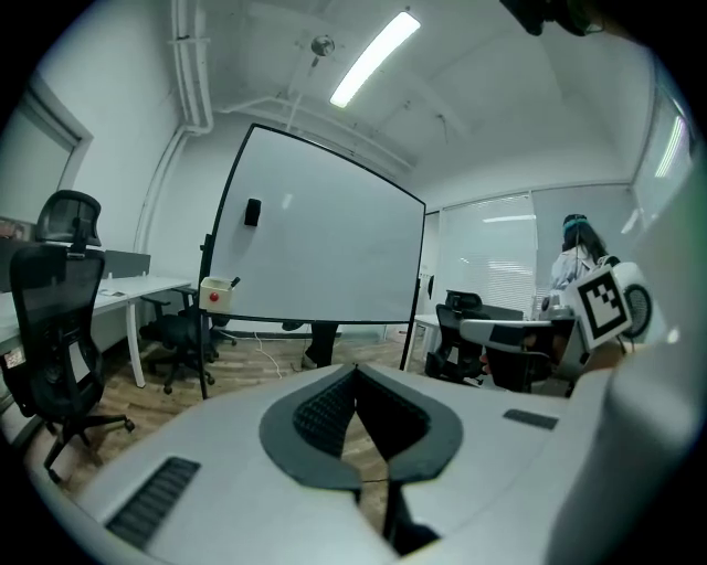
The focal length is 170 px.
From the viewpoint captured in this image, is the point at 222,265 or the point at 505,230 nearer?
the point at 222,265

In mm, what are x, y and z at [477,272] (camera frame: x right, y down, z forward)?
(1630, -140, 1876)

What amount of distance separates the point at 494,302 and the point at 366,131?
3279 mm

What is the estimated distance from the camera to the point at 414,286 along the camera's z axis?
44.48 inches

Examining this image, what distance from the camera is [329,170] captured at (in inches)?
29.81

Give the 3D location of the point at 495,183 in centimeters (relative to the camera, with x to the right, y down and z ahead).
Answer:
(195.4, -136.0, 166.6)

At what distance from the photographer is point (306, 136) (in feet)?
7.072

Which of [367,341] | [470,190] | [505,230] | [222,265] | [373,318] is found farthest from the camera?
[367,341]

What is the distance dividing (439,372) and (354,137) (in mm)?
3716

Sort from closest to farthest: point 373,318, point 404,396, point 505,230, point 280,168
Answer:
1. point 404,396
2. point 280,168
3. point 373,318
4. point 505,230

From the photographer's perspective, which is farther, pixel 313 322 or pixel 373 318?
pixel 373 318

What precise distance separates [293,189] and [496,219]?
2.360m

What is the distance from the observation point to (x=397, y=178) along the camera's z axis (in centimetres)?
321.8

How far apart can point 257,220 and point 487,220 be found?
251.6 cm

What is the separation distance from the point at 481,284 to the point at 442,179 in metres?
1.865

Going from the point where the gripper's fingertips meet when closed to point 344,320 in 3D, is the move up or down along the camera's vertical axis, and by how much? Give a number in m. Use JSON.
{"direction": "down", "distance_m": 0.148}

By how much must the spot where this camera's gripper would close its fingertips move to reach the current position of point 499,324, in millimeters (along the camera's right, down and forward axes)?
(144, -10, 27)

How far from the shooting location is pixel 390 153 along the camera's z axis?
8.398ft

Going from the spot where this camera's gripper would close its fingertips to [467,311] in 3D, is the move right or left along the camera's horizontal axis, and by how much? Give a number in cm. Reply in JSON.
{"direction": "right", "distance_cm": 92.9}

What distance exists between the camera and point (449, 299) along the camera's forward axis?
4.708ft

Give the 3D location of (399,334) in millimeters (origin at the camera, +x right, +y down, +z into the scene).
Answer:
(915, 1025, 3121)

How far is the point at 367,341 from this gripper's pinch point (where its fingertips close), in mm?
2970

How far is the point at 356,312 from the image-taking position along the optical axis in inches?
35.67

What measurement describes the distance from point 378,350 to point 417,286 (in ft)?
5.883

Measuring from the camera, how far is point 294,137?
2.126 ft

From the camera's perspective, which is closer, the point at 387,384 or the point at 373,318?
the point at 387,384

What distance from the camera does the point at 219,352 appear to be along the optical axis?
1.574m
